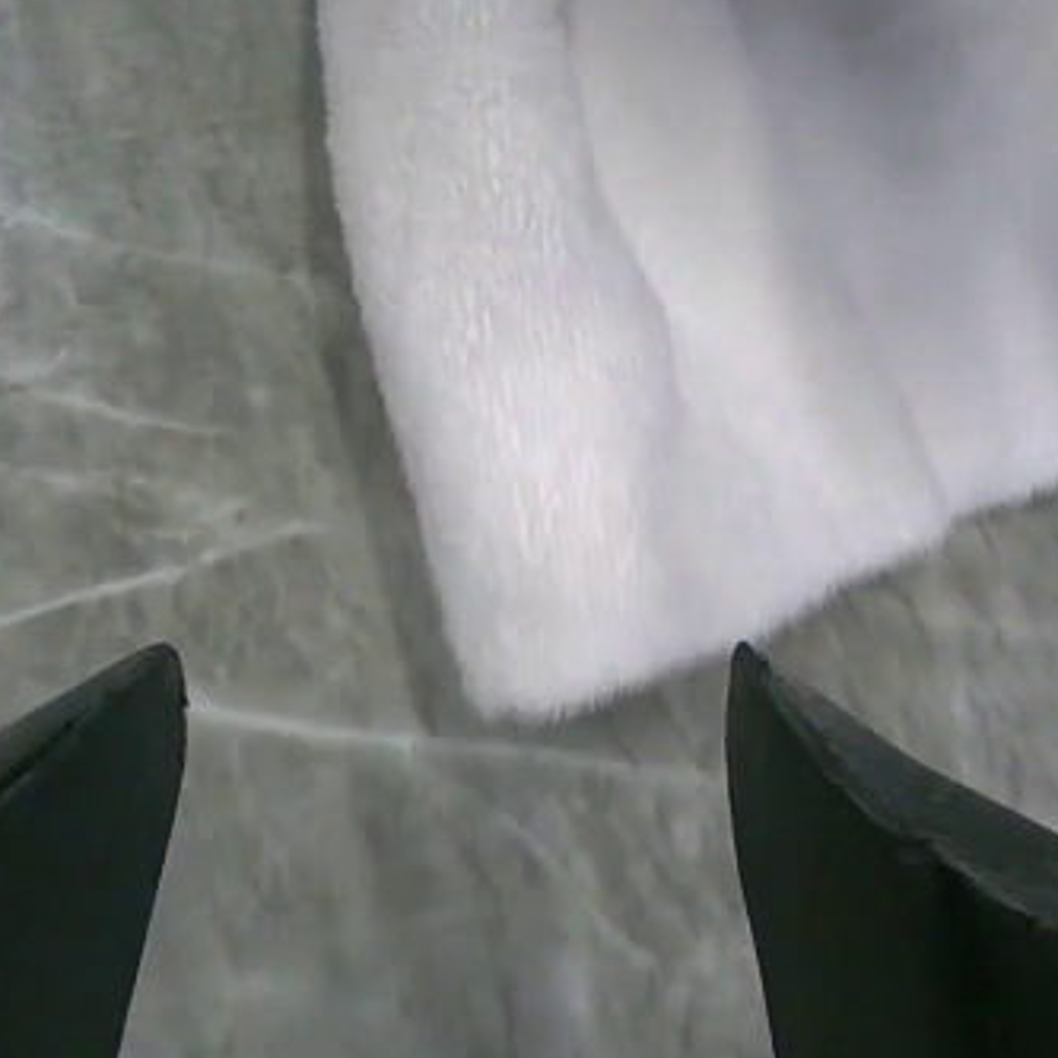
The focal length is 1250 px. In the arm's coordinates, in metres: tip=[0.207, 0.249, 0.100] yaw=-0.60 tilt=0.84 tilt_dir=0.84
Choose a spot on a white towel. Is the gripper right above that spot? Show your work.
White towel: pixel (843, 166)
Spot straight below the gripper: (402, 605)
Error right in the picture ~ 0.085 m
Error up in the picture ~ 0.085 m
Picture right, in the arm's axes = (cos(yaw), sin(yaw)) = (cos(-0.60), sin(-0.60)) = (0.825, -0.565)
Picture up, in the arm's axes = (-sin(yaw), cos(yaw)) = (0.565, 0.825)
Move = error right * picture right + error up * picture up = 0.085 * (0.825, -0.565) + 0.085 * (0.565, 0.825) = (0.118, 0.022) m
Goal = tip + move = (0.207, 0.249) + (0.118, 0.022) = (0.325, 0.271) m
Distance to move = sqrt(0.118**2 + 0.022**2) = 0.120 m
Lined up (within 0.02 m)? 0.120 >= 0.02, so no
